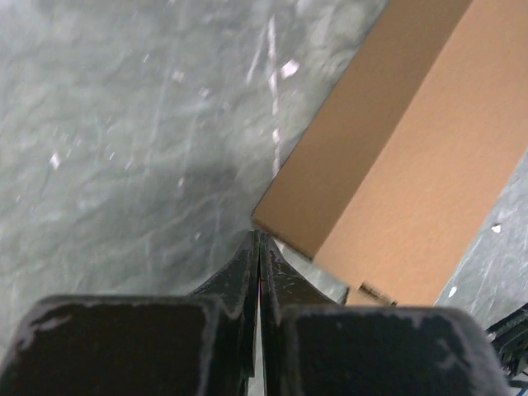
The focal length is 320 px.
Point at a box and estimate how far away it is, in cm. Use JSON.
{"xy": [384, 193], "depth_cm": 12.6}
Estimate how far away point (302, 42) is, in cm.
15.0
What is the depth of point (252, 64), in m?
0.14
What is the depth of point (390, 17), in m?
0.16
